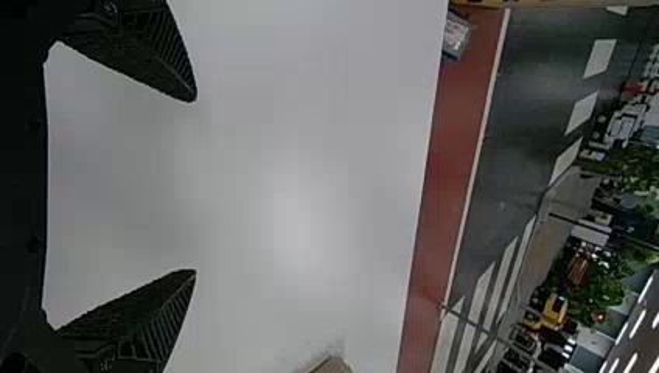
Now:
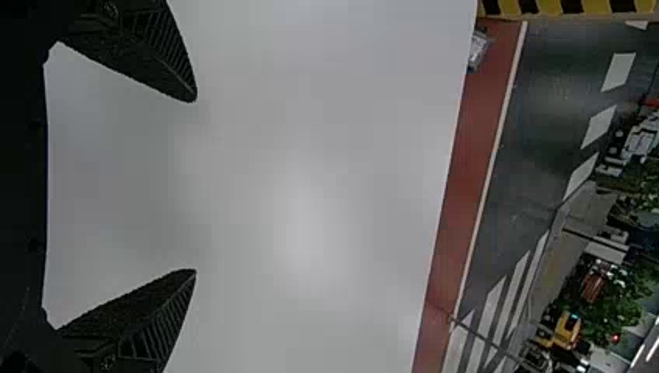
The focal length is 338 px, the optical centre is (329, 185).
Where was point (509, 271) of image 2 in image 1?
[497, 257]
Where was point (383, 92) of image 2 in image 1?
[351, 88]
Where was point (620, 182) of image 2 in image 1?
[604, 166]
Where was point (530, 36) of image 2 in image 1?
[513, 24]
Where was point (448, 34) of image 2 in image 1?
[418, 27]
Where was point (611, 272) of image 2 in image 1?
[596, 254]
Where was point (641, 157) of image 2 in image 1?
[623, 141]
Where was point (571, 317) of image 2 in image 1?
[558, 299]
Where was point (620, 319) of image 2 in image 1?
[605, 299]
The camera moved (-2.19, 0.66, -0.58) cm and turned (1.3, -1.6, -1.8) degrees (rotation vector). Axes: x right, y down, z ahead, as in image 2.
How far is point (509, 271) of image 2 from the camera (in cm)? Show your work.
Same point in image 1: (497, 257)
Lens distortion: small
Without the rotation = (497, 257) rotated by (-1.3, 1.6, 1.8) degrees = (507, 272)
Parallax in x = 507 − 509 = -2 px, too small to triangulate
Depth ≈ 458.7 cm
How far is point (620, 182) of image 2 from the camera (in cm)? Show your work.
Same point in image 1: (604, 166)
Lens distortion: small
Without the rotation = (604, 166) rotated by (-1.3, 1.6, 1.8) degrees = (620, 182)
Parallax in x = 620 − 620 = 0 px, too small to triangulate
Depth ≈ 722.6 cm
